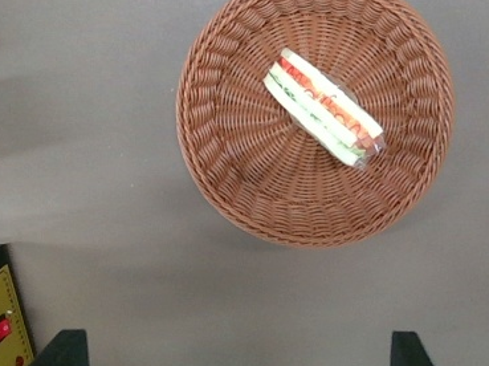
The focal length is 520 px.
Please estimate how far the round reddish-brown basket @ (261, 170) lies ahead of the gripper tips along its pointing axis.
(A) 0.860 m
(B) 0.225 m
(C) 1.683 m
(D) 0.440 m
D
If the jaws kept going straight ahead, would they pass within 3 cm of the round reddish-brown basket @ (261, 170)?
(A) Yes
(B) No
A
